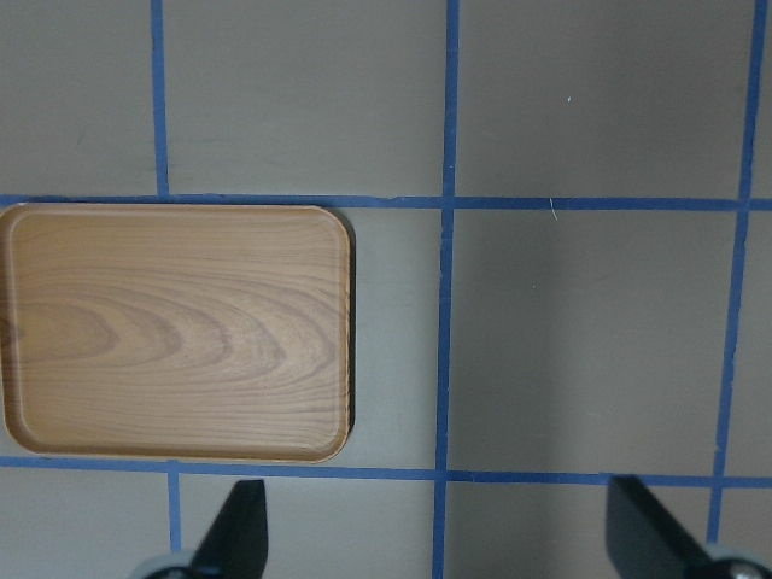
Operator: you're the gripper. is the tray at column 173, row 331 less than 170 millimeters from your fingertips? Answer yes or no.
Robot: no
